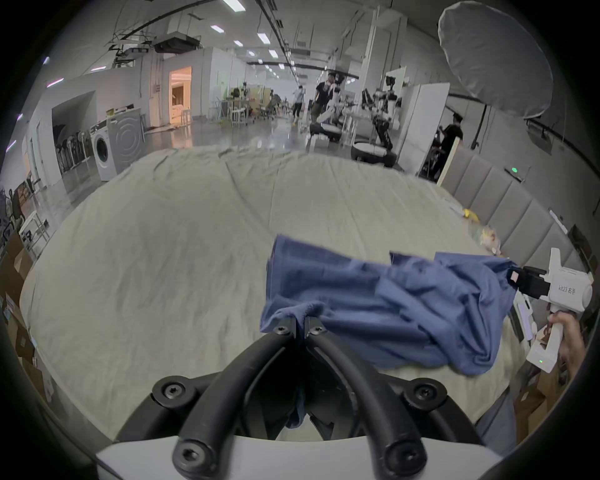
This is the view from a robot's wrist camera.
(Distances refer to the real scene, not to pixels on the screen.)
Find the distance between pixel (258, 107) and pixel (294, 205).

Approximately 263.1in

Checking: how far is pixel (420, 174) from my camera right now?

Approximately 89.1in

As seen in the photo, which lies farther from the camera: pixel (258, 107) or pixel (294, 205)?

Pixel (258, 107)

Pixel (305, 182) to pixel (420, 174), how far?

Approximately 104.8in

